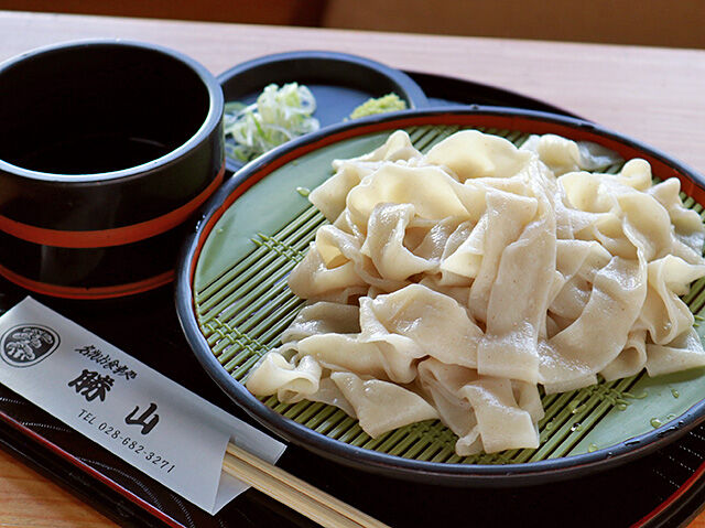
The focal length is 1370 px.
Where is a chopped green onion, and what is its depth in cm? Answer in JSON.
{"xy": [269, 120], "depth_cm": 59.8}
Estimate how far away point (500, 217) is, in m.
0.47
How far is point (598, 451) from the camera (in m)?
0.44
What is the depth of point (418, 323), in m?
0.46
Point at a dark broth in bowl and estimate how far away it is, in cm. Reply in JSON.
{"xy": [91, 154], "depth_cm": 54.3}
